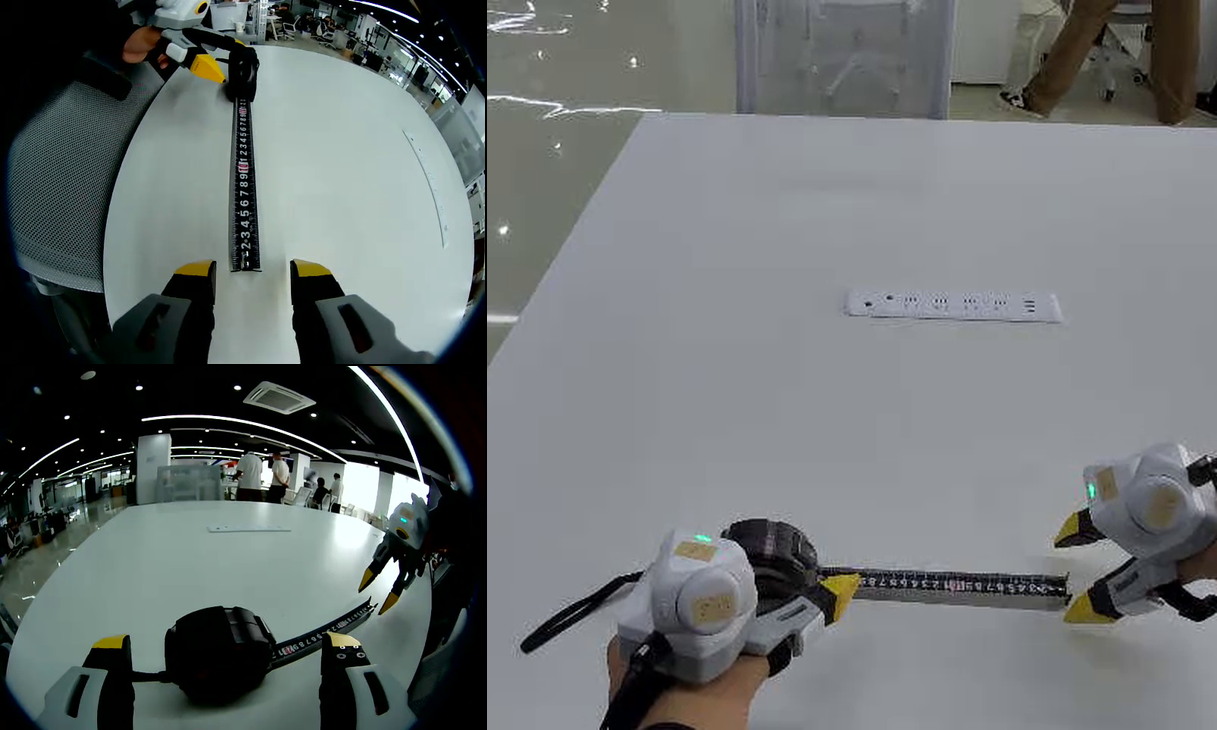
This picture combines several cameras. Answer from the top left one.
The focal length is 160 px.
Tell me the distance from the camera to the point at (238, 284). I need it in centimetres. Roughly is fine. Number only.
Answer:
13
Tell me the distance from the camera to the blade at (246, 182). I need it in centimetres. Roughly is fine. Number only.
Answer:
16
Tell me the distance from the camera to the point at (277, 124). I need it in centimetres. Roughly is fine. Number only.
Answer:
22
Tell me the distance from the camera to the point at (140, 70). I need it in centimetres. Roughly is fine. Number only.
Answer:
22
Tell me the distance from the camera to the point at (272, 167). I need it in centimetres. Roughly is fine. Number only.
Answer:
18
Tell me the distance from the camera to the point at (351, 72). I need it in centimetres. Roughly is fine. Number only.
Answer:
37
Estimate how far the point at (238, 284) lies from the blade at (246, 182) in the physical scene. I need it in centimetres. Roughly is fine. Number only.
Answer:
10
